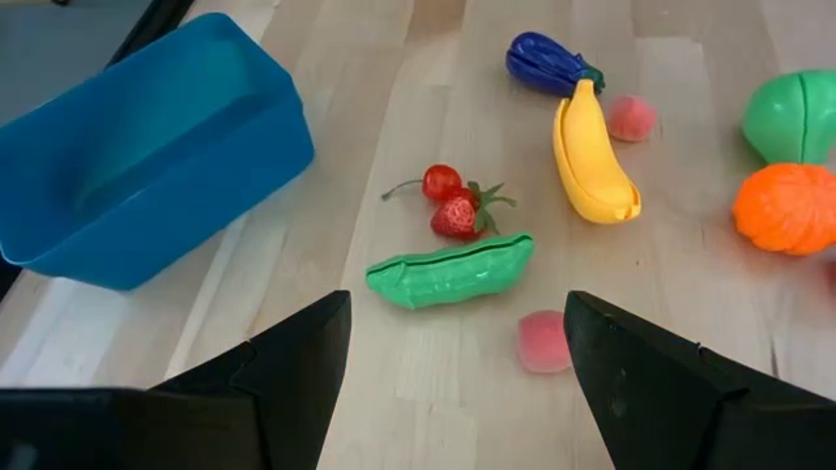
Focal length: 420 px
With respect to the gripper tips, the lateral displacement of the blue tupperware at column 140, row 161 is twenty-four centimetres left.
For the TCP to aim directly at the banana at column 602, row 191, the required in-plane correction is nine centimetres right and zero centimetres up.
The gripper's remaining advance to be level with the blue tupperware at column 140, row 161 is twenty-four centimetres.
